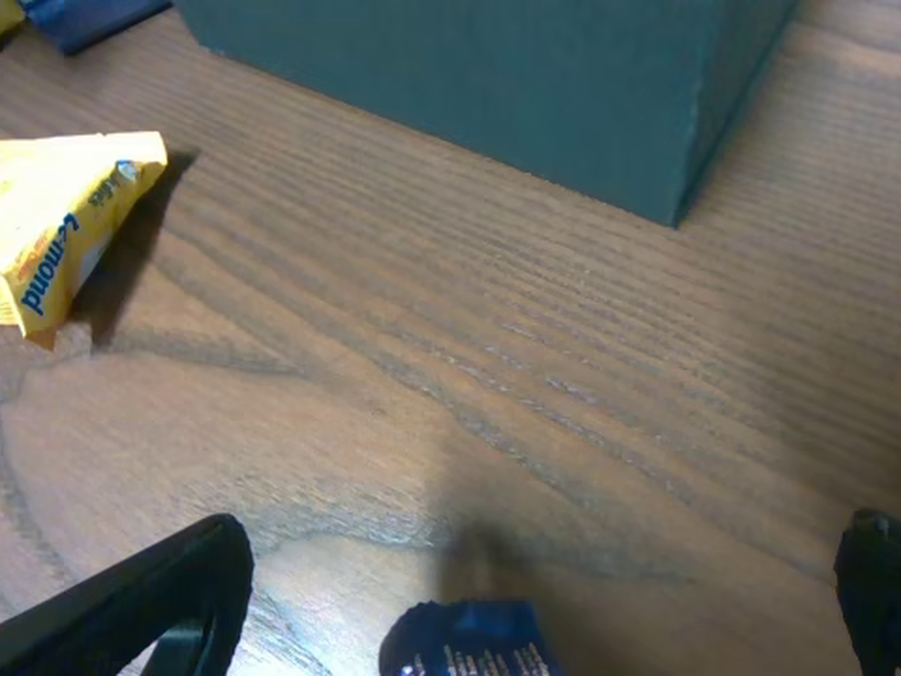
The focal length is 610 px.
How far in the gripper's pointing direction does the small blue packet @ [472, 637] lie beyond the fingertips in cm? Return JSON.

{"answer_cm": 1.2}

How far are the gripper fingertips from the yellow packet @ [42, 196] in cm? Return JSON.

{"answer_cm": 18.1}

Is the small blue packet @ [472, 637] located at the right of the gripper, in this picture? Return JSON.

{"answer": false}

How much do I need to move up or down, in my own frame, to center the gripper on the small blue packet @ [472, 637] in cm? Return JSON. Use signs: + is down.

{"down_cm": 3.2}

